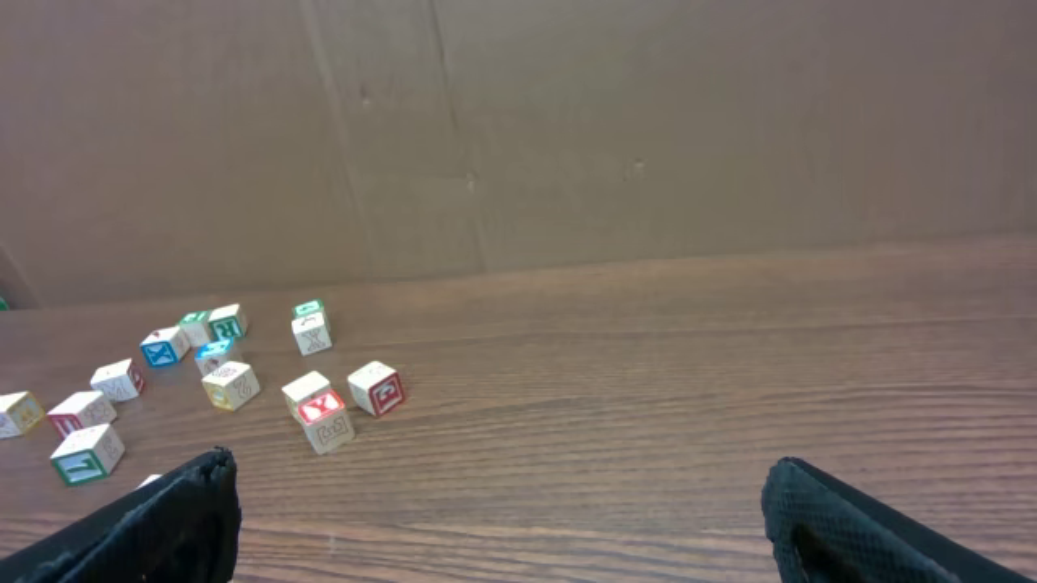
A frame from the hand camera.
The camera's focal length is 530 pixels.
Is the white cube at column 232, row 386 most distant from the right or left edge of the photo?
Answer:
right
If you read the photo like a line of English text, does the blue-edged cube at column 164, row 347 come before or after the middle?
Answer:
before
